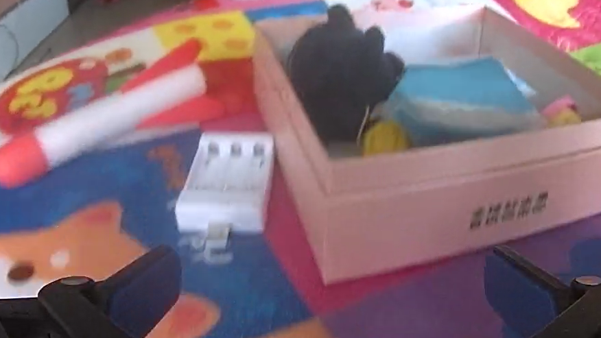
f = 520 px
Q1. Held up as a printed transparency and seen from its printed side, which side of the red-tipped white marker toy @ [103, 129] would the white battery charger be on, right or left?
A1. right

Q2. If the robot clears objects from right to left in the image, which does it pick first, the white battery charger or the black plush toy @ [343, 75]?
A2. the black plush toy

Q3. To tow the black plush toy @ [343, 75] farther from the red-tipped white marker toy @ [103, 129], which way should the robot drag it, left or right?
A3. right

Q4. Where would you grab the pink box @ [466, 184], its right or left side, to pull it out toward the nearest side edge of the image?
A4. right

Q5. If y coordinates were measured upward from the bottom edge of the photo, which of the black plush toy @ [343, 75] or the white battery charger would have the smaller y?
A5. the white battery charger

